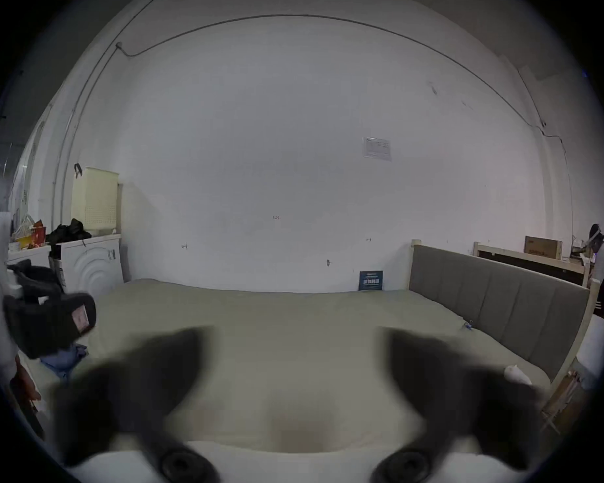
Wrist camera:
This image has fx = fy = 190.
<question>Camera-to-surface at (207, 285) range? Use cm.</question>
<answer>114.6</answer>
<question>Quick one: the surface at (437, 320) or the surface at (368, 150), which is farther out from the camera?</question>
<answer>surface at (368, 150)</answer>
<question>Give an estimate of the distance between the surface at (368, 150) and the surface at (207, 285). Use cm.</question>
<answer>143.7</answer>
<question>Now find how far the surface at (415, 178) is from the surface at (292, 178). Use cm.</question>
<answer>89.9</answer>
<question>How far is the surface at (292, 178) from where the picture was taken? Use cm.</question>
<answer>111.9</answer>
